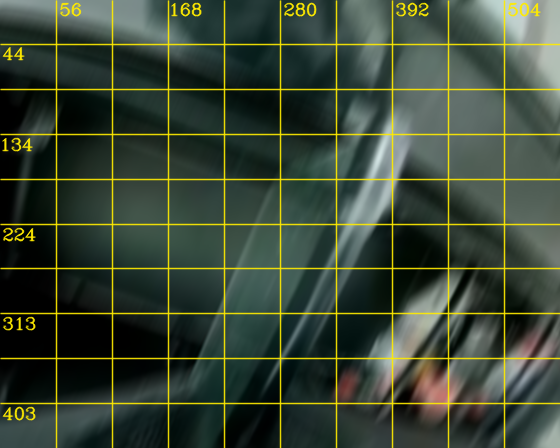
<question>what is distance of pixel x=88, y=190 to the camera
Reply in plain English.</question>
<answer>Roughly 36.6cm from the viewpoint.</answer>
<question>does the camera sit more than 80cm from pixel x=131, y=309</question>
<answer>Nope.</answer>
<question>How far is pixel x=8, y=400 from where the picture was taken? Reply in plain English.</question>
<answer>Looks like 17.7cm.</answer>
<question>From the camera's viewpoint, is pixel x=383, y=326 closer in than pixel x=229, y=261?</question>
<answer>Nope.</answer>
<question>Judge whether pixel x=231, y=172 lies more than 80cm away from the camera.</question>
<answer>Nope.</answer>
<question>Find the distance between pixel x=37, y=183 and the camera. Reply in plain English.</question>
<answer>Approximately 33.7cm.</answer>
